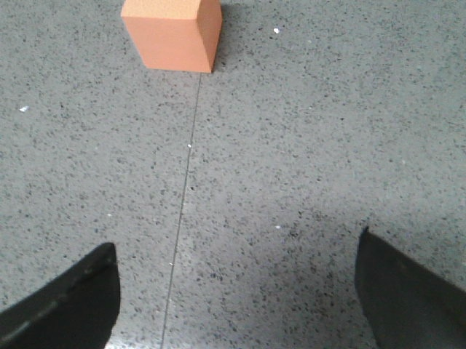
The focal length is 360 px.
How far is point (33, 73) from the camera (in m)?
0.334
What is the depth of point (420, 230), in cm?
25.1
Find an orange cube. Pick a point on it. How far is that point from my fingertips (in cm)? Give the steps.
Where the fingertips would meet: at (239, 264), depth: about 11.7 cm
Orange cube: at (173, 33), depth: about 27.7 cm
Forward = object depth - fingertip depth = 27.7 - 11.7 = 16.0 cm
Right of the fingertips: about -4.7 cm
Down from the fingertips: about -13.4 cm
Total distance = sqrt(forward^2 + right^2 + down^2) = sqrt(16.0^2 + (-4.7)^2 + (-13.4)^2) = 21.4 cm
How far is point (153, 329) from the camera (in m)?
0.242
